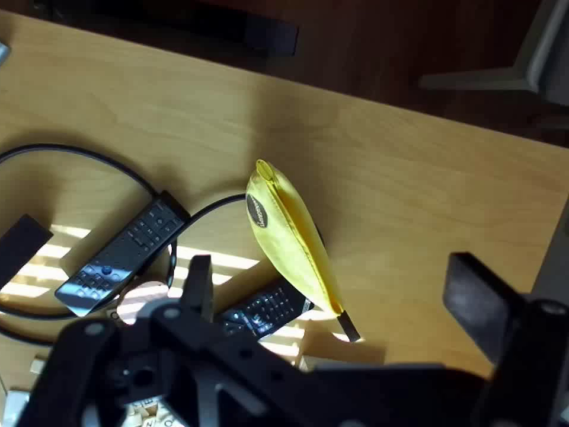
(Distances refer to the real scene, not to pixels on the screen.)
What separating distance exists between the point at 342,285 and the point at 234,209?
0.608ft

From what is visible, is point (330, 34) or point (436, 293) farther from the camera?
point (330, 34)

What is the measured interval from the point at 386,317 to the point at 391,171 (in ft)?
0.69

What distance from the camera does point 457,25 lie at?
1406 mm

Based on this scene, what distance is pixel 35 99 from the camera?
0.46 metres

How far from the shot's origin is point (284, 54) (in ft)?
4.14

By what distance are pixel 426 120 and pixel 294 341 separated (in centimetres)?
34.4

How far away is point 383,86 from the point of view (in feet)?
4.61

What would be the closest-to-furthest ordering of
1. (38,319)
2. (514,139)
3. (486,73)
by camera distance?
(38,319), (514,139), (486,73)

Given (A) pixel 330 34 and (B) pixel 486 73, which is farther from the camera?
(A) pixel 330 34

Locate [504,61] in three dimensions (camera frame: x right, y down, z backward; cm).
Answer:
(70.6, -48.9, -146.9)

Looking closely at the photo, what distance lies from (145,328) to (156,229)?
407 mm

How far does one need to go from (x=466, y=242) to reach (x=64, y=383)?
2.017 feet

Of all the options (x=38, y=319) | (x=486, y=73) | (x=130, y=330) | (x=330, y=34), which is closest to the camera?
(x=130, y=330)

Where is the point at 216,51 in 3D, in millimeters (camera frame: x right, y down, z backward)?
(-200, -471, -1258)

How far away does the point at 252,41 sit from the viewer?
1.23 metres

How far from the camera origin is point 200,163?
1.709 ft

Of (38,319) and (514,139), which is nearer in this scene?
(38,319)

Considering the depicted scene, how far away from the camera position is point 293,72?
4.372ft

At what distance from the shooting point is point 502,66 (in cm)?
147.0

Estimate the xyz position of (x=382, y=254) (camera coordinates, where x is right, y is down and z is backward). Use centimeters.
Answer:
(13.1, 5.5, -60.3)

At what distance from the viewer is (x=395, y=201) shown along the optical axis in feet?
1.93

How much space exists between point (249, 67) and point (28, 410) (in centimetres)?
130.7
